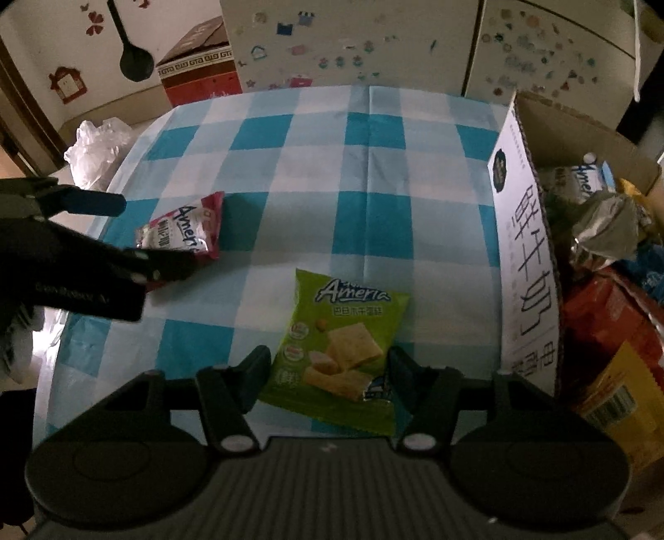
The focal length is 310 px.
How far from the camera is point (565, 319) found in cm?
11.3

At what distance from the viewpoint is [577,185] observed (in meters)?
0.165

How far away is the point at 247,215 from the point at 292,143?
0.087 metres

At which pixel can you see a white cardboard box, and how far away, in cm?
[526, 258], 14.8 cm

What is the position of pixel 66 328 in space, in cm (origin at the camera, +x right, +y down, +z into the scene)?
(-22.8, 4.3, 19.6)

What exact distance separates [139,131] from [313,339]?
1017 millimetres

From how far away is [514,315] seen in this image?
155 mm

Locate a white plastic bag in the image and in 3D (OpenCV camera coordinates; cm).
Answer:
(97, 144), at (-55.7, -32.5, 54.2)

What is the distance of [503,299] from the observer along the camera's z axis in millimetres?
176

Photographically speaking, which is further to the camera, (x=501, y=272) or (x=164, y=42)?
(x=164, y=42)

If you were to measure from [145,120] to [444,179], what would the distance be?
1.030 meters

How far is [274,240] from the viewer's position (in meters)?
0.215

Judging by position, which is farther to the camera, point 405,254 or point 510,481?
point 405,254

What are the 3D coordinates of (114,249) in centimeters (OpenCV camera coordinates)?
(-9.4, -1.3, 11.4)

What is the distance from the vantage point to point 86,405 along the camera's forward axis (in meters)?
0.166

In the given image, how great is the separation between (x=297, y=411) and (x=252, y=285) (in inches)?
3.82

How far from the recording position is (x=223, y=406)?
7.1 centimetres

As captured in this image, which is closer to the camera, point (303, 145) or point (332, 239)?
point (332, 239)

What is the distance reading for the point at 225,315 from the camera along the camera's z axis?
192 millimetres

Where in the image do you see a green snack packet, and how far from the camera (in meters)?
(339, 353), 0.138 meters
